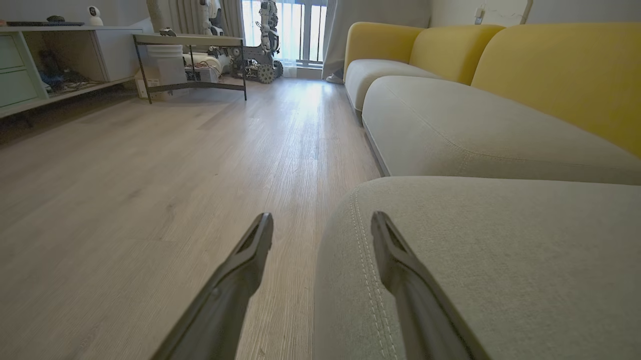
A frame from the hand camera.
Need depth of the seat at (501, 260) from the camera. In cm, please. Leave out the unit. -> 22
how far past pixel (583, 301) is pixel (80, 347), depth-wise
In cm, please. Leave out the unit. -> 26
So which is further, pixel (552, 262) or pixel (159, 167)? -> pixel (159, 167)
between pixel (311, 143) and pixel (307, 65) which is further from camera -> pixel (307, 65)
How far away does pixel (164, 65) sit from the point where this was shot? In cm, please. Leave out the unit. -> 181
